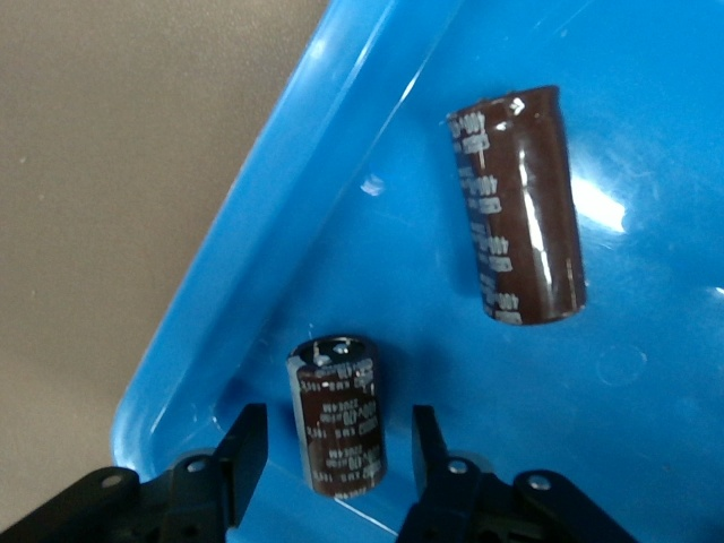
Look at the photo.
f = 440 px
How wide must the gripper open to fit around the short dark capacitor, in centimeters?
2.6 cm
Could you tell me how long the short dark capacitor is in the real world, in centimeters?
5.1 cm
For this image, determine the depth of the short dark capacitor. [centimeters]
13.2 cm
